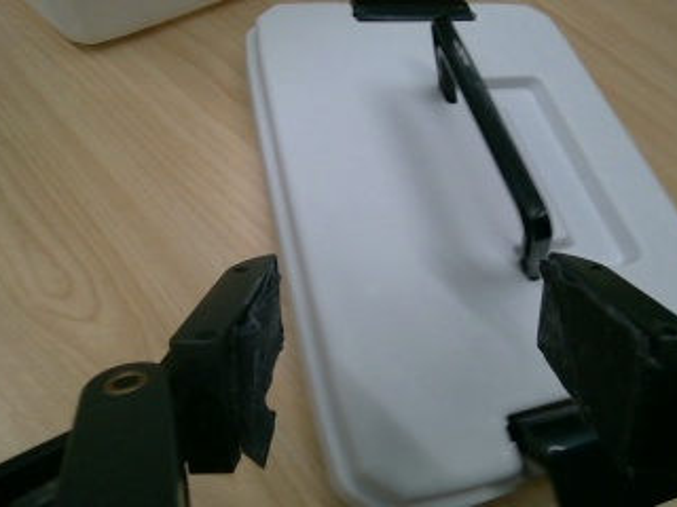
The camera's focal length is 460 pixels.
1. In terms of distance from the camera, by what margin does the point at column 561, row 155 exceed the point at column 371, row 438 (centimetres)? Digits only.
8.0
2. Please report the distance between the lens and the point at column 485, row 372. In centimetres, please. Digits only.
15.5
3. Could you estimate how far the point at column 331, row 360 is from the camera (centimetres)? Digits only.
15.4
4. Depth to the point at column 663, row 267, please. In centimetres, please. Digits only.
18.9
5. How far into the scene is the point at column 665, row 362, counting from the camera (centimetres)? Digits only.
6.1
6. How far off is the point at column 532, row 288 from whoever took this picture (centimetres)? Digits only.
17.3
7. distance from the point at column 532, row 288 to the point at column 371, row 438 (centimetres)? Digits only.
8.4
